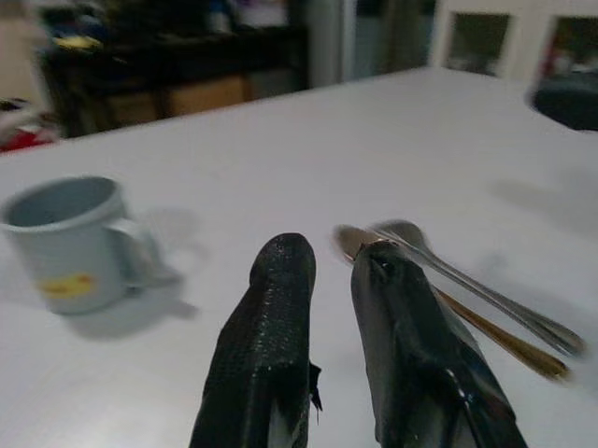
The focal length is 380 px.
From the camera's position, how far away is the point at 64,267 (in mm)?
249

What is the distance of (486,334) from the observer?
0.232 metres

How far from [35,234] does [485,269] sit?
307 mm

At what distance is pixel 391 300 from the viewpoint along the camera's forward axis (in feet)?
0.235

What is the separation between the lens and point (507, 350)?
22.0 cm

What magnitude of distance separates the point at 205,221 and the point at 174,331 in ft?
0.419

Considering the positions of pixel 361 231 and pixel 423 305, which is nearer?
pixel 423 305

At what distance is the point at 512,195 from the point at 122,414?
0.384 metres

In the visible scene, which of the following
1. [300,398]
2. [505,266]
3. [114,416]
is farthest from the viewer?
[505,266]

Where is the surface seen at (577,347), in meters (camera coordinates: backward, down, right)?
(-0.220, 0.070, 0.157)

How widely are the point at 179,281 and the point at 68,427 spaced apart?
114 mm

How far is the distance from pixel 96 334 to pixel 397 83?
0.785 meters

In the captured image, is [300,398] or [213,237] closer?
[300,398]

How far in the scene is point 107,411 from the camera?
20.8cm

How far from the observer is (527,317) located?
0.241 m

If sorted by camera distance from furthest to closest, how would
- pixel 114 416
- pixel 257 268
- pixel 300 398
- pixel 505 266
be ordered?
1. pixel 505 266
2. pixel 114 416
3. pixel 257 268
4. pixel 300 398

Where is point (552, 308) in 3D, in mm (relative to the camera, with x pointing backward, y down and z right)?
(-251, 54, 163)

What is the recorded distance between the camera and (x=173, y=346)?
0.799 ft

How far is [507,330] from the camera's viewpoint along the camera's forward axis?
0.234 m

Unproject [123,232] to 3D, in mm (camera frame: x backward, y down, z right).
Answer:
(-259, 5, -121)

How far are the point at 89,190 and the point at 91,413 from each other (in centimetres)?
15.3

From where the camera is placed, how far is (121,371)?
0.229 meters

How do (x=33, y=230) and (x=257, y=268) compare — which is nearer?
(x=257, y=268)
